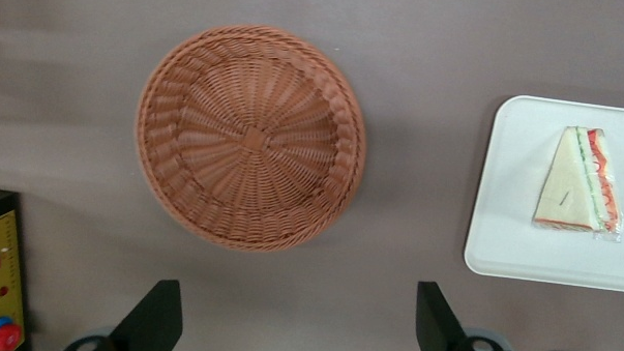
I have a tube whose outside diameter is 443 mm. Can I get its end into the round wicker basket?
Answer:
no
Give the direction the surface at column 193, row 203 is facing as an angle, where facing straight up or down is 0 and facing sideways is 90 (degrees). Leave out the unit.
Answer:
56
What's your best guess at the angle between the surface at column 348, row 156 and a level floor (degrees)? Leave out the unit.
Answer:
59
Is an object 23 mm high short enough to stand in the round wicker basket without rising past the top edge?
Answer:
yes
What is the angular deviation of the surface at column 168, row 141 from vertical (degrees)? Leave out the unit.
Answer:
36
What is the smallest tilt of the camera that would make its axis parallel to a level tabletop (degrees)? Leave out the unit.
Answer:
72
